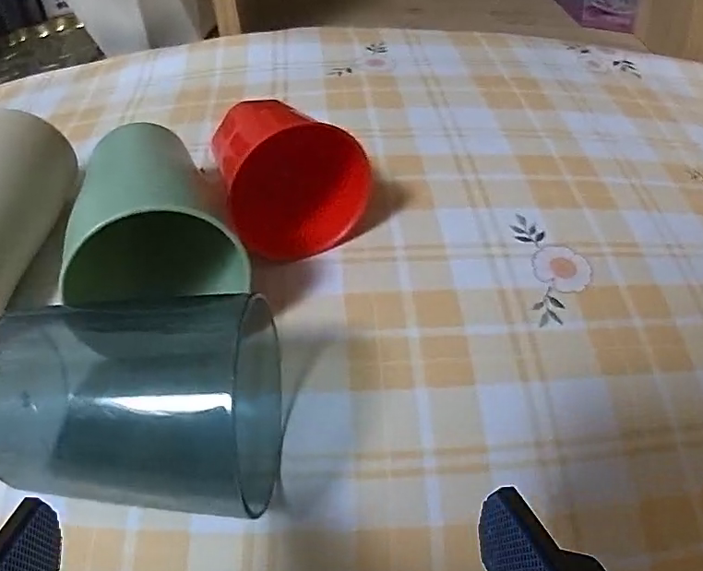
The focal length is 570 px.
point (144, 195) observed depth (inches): 7.5
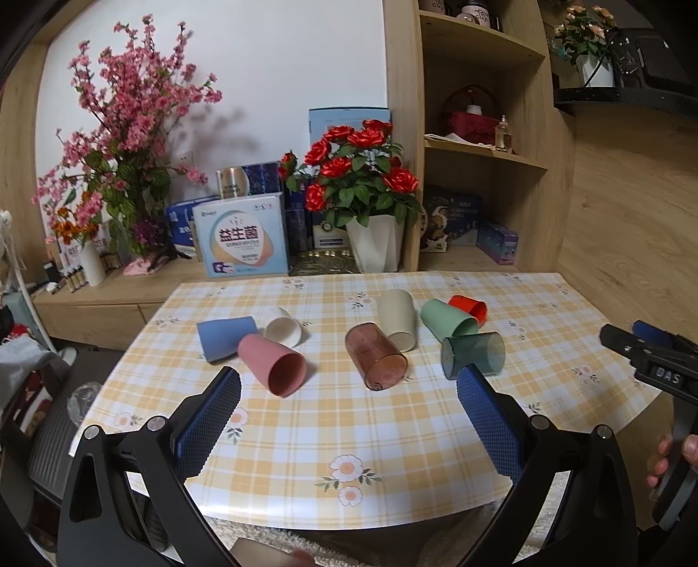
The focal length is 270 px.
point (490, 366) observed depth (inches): 14.4
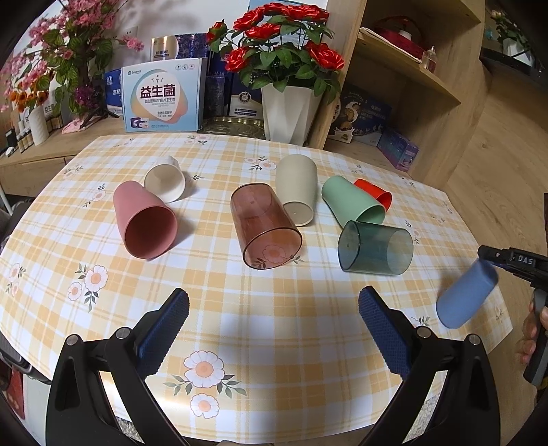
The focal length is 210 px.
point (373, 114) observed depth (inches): 28.1
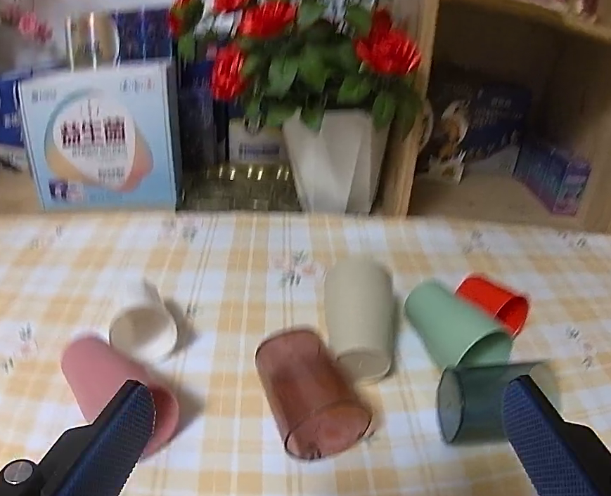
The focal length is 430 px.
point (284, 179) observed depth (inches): 32.3
